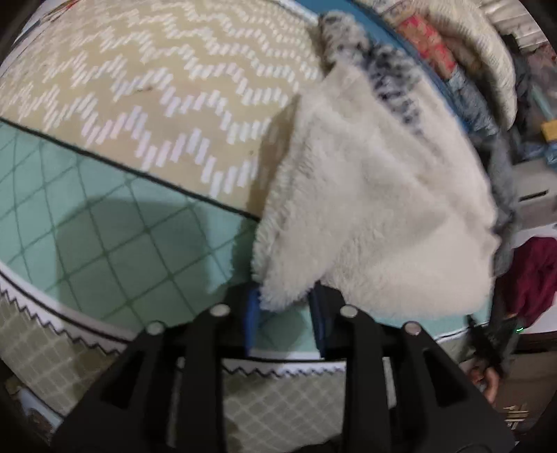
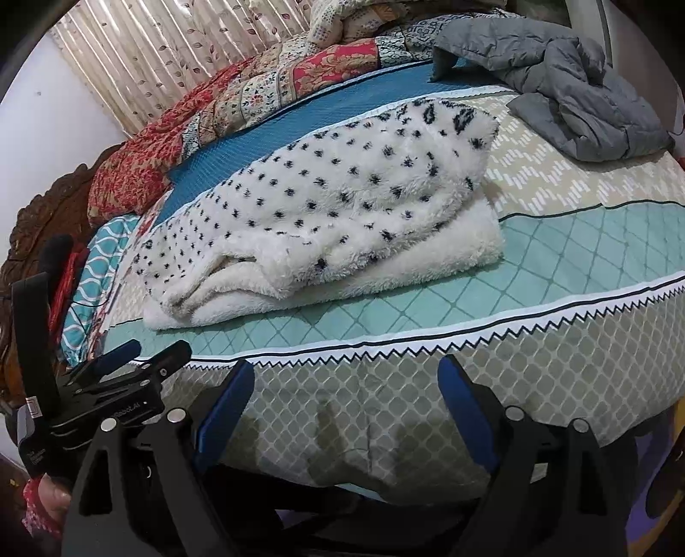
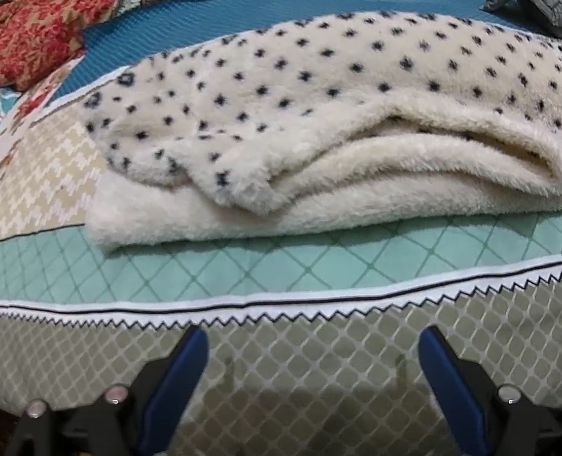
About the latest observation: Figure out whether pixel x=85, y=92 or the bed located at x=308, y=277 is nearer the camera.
The bed located at x=308, y=277.
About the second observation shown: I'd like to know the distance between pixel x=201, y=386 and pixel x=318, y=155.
About 25.8 cm.
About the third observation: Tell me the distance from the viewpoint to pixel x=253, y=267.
About 18.7 cm.
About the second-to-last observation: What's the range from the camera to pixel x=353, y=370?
About 17.7 cm.
